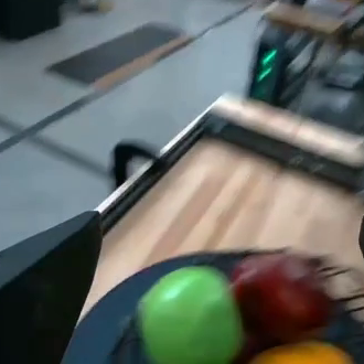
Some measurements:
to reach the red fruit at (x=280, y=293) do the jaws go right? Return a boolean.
True
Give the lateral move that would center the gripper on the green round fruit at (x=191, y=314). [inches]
0.9 inches to the left
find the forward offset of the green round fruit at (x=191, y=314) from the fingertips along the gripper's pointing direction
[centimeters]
Roughly 11.5 centimeters
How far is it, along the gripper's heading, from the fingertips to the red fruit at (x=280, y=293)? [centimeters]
Roughly 14.2 centimeters
